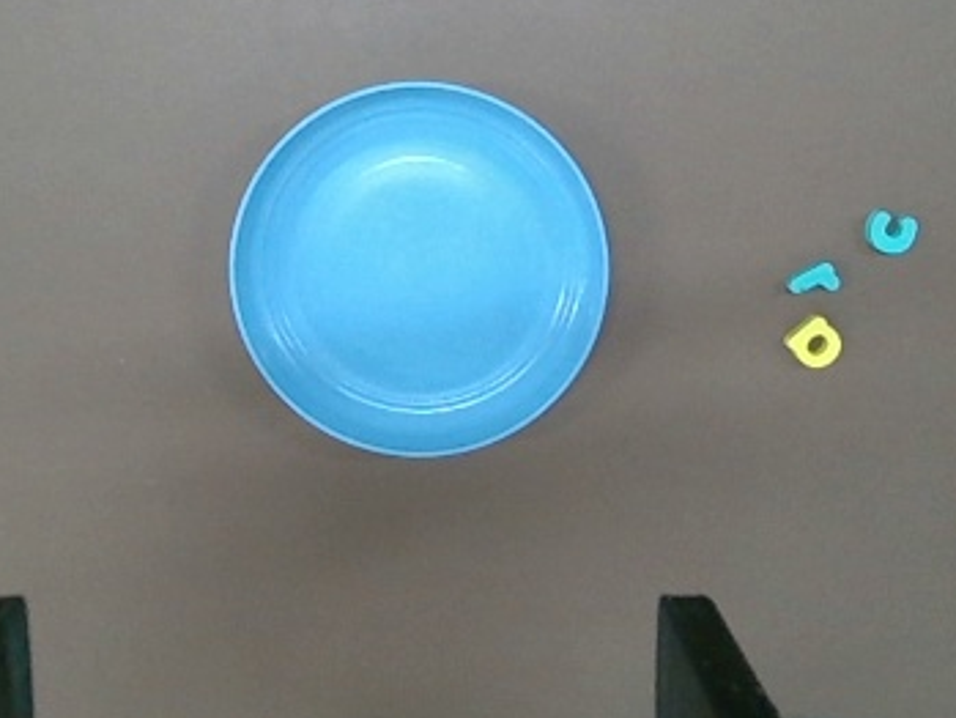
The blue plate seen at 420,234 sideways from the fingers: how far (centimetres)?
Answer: right 1.3 centimetres
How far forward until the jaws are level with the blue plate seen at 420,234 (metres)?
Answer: 0.407 metres
